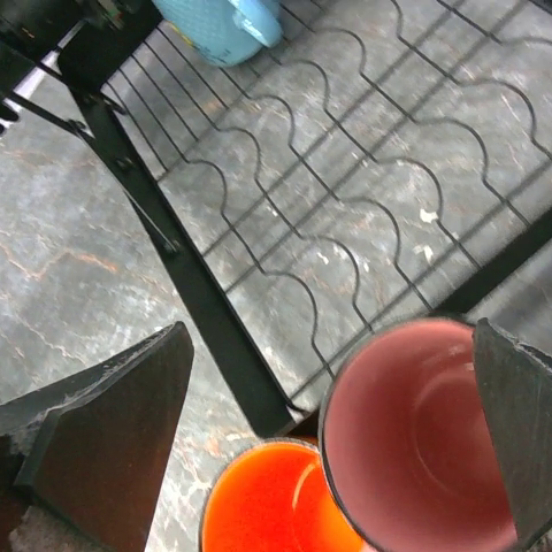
If a sheet slid horizontally across the camera's lens and covered the pink ceramic cup located at (407, 449) before the light blue floral mug, which side did it come in from, right or left? Right
To approach the orange cup located at (271, 512) from the side away from the pink ceramic cup located at (407, 449), do I come in from the left or right, in the camera view? Left
If the photo is trimmed a little at a time from the bottom, which of the orange cup located at (271, 512) or the light blue floral mug gets cut off first? The orange cup
Which of the pink ceramic cup located at (407, 449) or the light blue floral mug sits with a smaller gap to the image's upper border? The light blue floral mug
A gripper starting at the camera moves straight at a fixed speed. Which of the light blue floral mug or the pink ceramic cup located at (407, 449) takes more time to reach? The light blue floral mug
